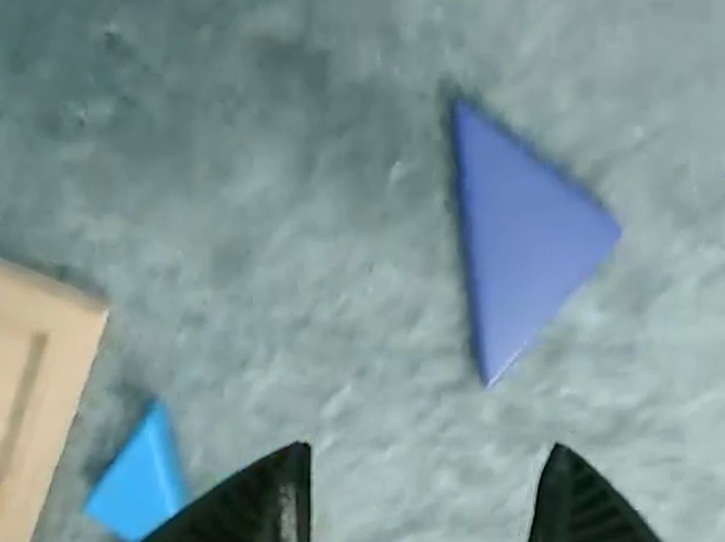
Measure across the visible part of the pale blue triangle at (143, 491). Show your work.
Physical size ≈ 2.7 cm
Edge pixels: (114, 533), (175, 447)
Size in the image = sqrt((175 - 114)^2 + (533 - 447)^2) = 105 px
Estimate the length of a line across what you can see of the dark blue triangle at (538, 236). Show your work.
Physical size ≈ 3.5 cm
Edge pixels: (463, 243), (619, 229)
Size in the image = sqrt((619 - 463)^2 + (243 - 229)^2) = 157 px
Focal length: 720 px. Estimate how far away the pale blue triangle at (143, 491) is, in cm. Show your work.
Depth = focal length * physical size / size in the image = 720 * 2.7 / 105 = 18.5 cm
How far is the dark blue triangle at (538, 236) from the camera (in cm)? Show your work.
Depth = focal length * physical size / size in the image = 720 * 3.5 / 157 = 16.1 cm
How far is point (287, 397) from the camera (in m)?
0.182
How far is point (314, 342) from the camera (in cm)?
17.8
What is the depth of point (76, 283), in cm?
17.3
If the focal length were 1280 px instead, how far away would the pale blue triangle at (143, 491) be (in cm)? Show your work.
Depth = focal length * physical size / size in the image = 1280 * 2.7 / 105 = 32.9 cm
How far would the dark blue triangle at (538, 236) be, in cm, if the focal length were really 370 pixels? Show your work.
Depth = focal length * physical size / size in the image = 370 * 3.5 / 157 = 8.2 cm
